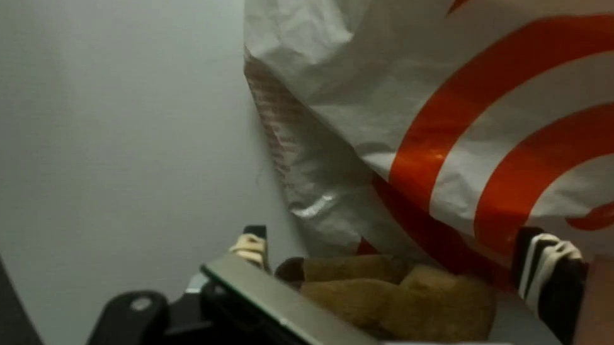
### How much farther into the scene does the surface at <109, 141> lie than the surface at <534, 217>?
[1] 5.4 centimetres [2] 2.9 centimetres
1

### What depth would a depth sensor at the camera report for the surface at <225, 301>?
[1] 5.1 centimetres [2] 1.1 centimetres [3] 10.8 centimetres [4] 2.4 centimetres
3

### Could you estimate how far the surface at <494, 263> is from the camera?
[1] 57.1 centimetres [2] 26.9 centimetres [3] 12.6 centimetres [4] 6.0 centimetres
2

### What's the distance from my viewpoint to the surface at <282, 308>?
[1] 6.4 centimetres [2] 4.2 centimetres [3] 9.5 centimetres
3

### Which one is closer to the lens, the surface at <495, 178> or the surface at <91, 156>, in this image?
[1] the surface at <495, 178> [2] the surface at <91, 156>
1

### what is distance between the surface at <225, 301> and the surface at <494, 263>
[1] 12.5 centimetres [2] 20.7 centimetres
2

